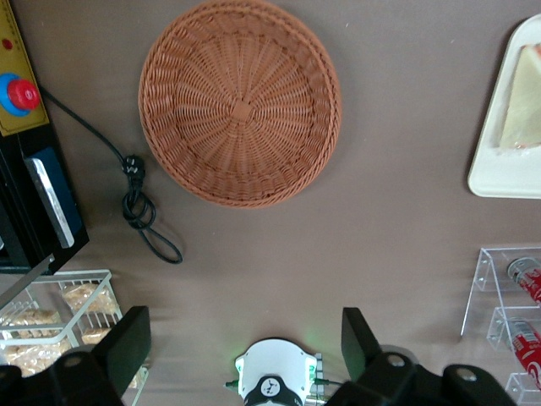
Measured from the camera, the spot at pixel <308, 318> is twenty-eight inches away.
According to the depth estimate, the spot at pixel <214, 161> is twenty-one inches from the camera.
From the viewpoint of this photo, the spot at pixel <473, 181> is twenty-one inches away.
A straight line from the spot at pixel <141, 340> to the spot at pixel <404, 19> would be twenty inches long.
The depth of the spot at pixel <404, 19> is eighteen inches.
